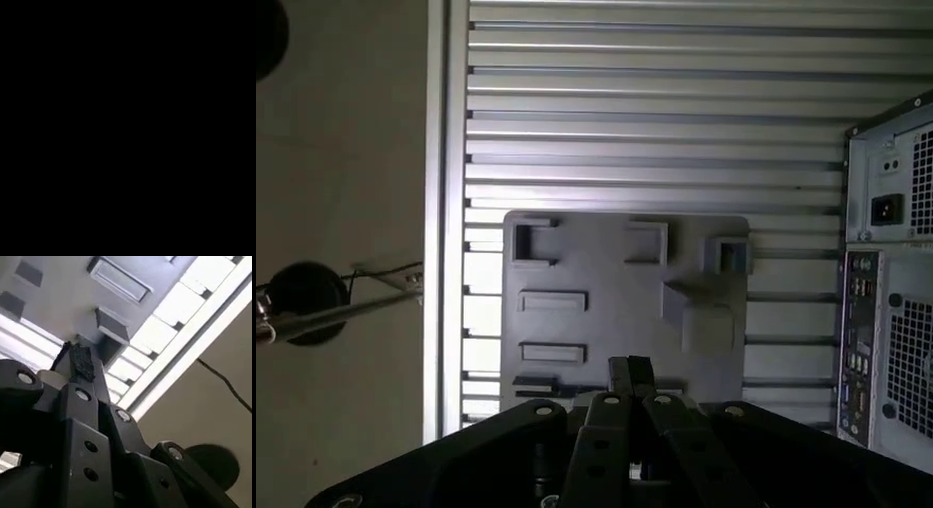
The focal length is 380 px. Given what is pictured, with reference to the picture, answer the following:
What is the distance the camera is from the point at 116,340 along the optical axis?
35.7cm

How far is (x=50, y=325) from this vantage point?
0.364 metres

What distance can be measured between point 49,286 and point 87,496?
29.4 cm

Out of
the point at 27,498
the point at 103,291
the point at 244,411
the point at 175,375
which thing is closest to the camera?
the point at 27,498

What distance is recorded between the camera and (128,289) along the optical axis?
34.6 cm

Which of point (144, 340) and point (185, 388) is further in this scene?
point (185, 388)

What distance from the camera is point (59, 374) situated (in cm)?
13.7

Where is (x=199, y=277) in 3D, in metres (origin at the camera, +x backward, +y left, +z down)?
(-0.364, -0.066, -0.096)

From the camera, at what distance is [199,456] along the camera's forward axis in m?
1.607

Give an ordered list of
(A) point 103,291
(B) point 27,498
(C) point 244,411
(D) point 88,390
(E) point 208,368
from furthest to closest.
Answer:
1. (C) point 244,411
2. (E) point 208,368
3. (A) point 103,291
4. (D) point 88,390
5. (B) point 27,498

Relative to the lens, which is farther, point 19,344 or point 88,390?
point 19,344

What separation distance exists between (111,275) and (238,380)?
116.1 centimetres

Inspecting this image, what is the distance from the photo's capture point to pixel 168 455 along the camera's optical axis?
0.114 m

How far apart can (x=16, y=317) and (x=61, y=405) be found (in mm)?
227

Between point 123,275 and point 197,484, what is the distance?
26.2cm

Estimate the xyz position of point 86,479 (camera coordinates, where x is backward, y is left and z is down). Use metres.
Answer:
(-0.080, 0.008, 0.021)

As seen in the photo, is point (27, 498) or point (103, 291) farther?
point (103, 291)

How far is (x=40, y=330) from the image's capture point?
1.232ft

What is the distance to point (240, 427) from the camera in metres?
1.551

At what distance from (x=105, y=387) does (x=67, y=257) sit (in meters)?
0.222

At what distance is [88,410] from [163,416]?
136.3 centimetres

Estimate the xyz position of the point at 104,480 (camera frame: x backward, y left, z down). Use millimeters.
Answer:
(-84, 5, 21)

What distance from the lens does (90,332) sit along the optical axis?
14.69 inches
